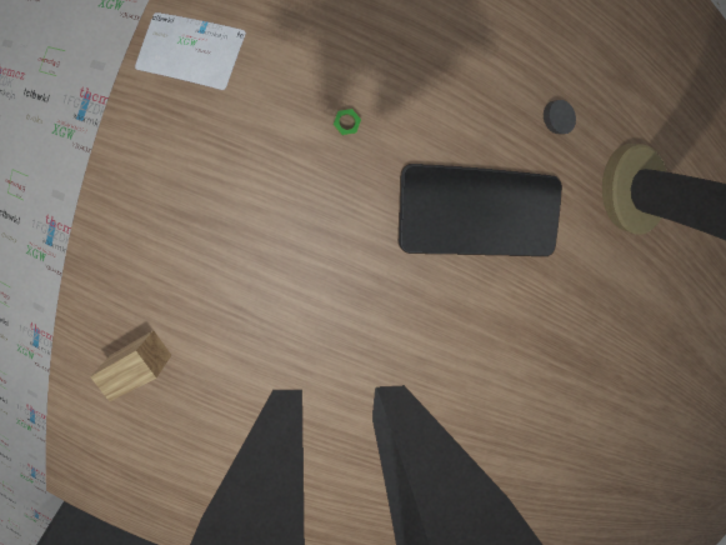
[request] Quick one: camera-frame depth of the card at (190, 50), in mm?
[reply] 270 mm, roughly.
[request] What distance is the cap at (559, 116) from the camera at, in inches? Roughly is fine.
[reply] The cap at (559, 116) sits about 12 in away.
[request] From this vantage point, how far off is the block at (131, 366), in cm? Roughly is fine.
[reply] Estimated at 30 cm.
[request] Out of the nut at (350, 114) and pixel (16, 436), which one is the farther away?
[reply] It's pixel (16, 436).
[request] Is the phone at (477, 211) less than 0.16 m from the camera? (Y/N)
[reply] N.
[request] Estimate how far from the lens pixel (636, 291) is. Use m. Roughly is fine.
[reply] I'd estimate 0.39 m.
